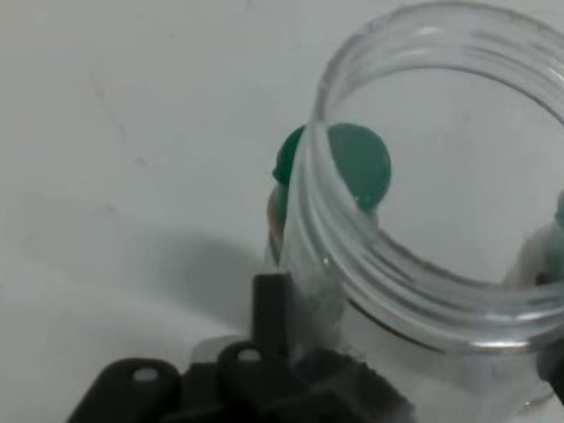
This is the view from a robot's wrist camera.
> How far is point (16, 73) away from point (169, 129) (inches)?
approx 3.2 in
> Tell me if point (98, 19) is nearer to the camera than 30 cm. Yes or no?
No.
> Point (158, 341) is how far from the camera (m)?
Estimated at 0.342 m.
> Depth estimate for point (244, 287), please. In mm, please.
361 mm, roughly.
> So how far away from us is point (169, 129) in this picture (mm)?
It's 411 mm away.
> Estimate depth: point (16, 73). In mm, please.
Roughly 422 mm from the viewpoint.
